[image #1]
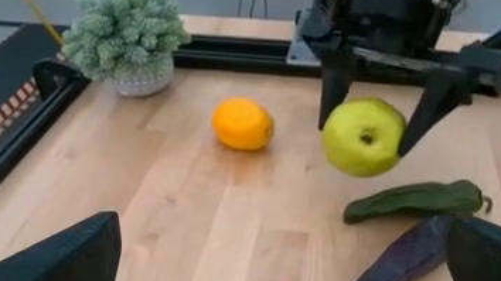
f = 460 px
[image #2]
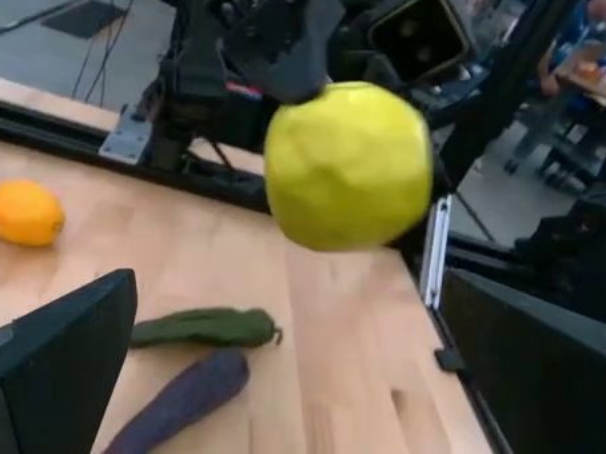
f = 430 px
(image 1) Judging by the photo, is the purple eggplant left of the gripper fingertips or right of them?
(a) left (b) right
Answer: (b)
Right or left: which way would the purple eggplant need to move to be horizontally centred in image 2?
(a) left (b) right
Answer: (b)
